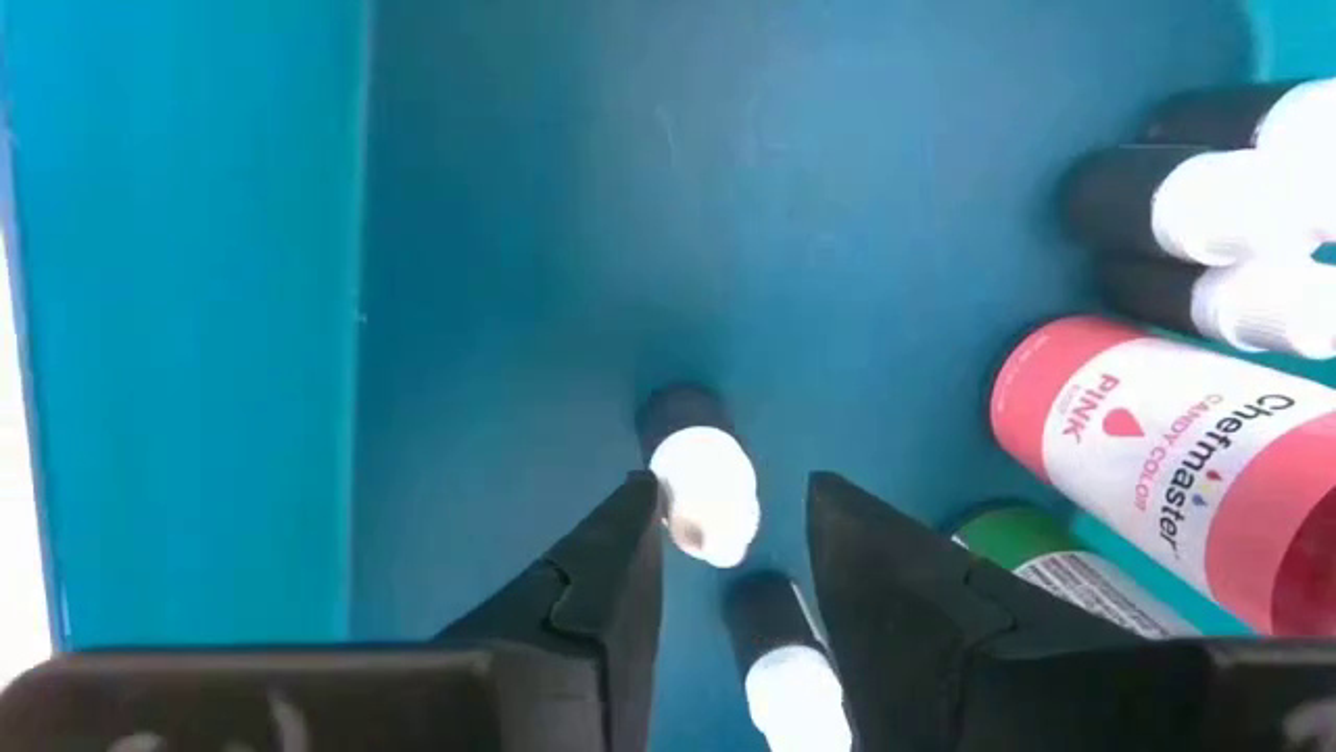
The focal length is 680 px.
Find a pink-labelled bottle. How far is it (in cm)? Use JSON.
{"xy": [1170, 450], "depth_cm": 10.2}
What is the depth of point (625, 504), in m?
0.092
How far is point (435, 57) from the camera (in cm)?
11.9
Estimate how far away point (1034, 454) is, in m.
0.133
